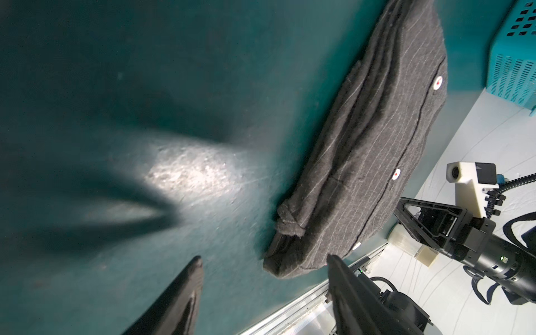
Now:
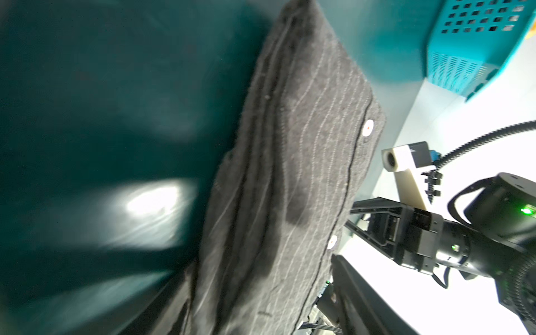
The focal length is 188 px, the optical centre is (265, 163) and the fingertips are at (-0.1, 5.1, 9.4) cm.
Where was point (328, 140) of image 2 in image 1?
[413, 72]
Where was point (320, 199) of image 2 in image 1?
[402, 114]
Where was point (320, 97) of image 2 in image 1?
[419, 32]
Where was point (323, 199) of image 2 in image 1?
[403, 116]
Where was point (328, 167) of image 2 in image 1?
[410, 94]
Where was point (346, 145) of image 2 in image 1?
[422, 86]
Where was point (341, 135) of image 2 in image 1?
[420, 74]
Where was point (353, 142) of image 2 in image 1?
[426, 88]
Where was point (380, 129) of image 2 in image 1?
[445, 92]
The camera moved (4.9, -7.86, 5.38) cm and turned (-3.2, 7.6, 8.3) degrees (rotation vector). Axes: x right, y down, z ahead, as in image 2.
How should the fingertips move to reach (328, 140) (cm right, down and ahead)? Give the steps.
In image 1: (413, 72)
Lens distortion: small
With the camera's turn undone = (413, 72) rotated by (3.2, -7.6, -8.3) degrees = (366, 49)
Parallax in y = 49 - 140 = -91 px
Pixels from centre = 49 - 163 = -114 px
Depth = (focal length * move down - pixels from centre * move ahead) / parallax = (188 * (-7.86) - (-114) * 5.38) / (-91) = (-1477.68 - (-613.32)) / (-91) = -864.36 / (-91) = 9.5 cm
Right of the camera = (x - centre x) * depth / focal length = (328 - 265) * 9.5 / 188 = 3.2 cm
Down from the camera = (y - centre y) * depth / focal length = (140 - 163) * 9.5 / 188 = -1.2 cm
Offset = (right, down, depth) - fingertips = (3.2, -1.2, 9.5) - (-0.1, 5.1, 9.4) = (3.3, -6.3, 0.1) cm
Between the fingers? no
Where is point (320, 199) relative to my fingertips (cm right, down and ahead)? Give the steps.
In image 1: (402, 114)
Lens distortion: small
With the camera's turn undone = (402, 114) rotated by (3.2, -7.6, -8.3) degrees = (361, 91)
Parallax in y = 91 - 199 = -108 px
Pixels from centre = 91 - 163 = -72 px
Depth = (focal length * move down - pixels from centre * move ahead) / parallax = (188 * (-7.86) - (-72) * 5.38) / (-108) = (-1477.68 - (-387.36)) / (-108) = -1090.32 / (-108) = 10.1 cm
Right of the camera = (x - centre x) * depth / focal length = (320 - 265) * 10.1 / 188 = 3.0 cm
Down from the camera = (y - centre y) * depth / focal length = (199 - 163) * 10.1 / 188 = 1.9 cm
Offset = (right, down, depth) - fingertips = (3.0, 1.9, 10.1) - (-0.1, 5.1, 9.4) = (3.1, -3.2, 0.7) cm
Between the fingers? no
